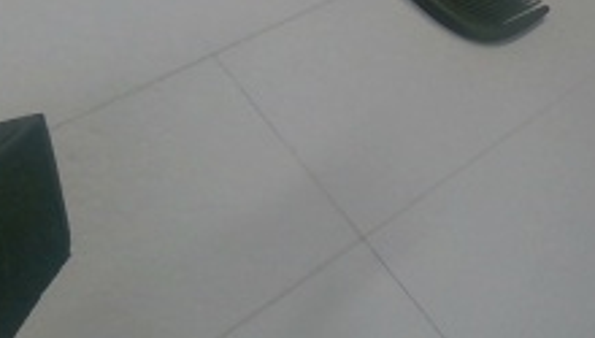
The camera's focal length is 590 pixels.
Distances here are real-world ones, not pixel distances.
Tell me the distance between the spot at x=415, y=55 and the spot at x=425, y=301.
~10.6 cm
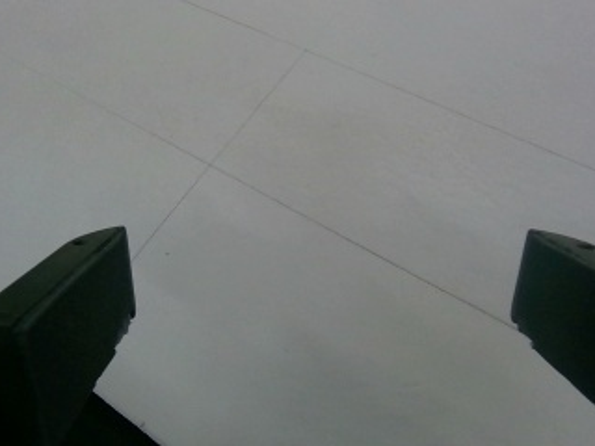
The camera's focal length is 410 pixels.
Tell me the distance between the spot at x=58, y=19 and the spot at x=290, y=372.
~25.6 cm
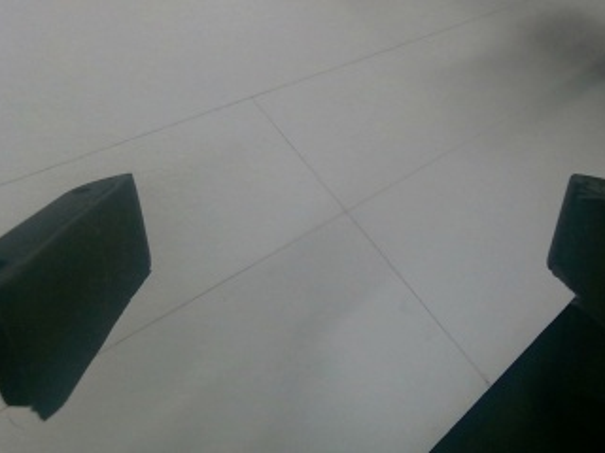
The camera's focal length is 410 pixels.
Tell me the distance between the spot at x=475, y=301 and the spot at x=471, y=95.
~15.9 cm
